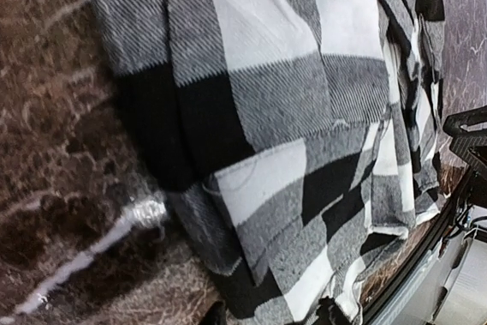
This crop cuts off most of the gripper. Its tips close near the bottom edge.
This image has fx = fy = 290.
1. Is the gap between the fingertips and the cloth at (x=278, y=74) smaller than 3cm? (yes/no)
no
